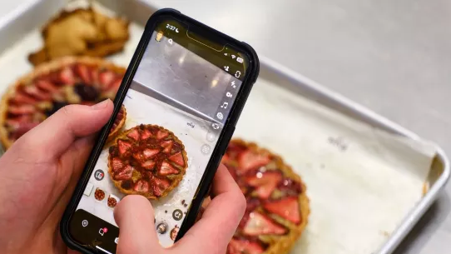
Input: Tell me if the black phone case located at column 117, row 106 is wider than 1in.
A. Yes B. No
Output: A
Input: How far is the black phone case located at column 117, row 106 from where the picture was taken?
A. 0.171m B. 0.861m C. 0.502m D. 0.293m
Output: C
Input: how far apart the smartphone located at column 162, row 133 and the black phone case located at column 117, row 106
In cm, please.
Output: 3.0cm.
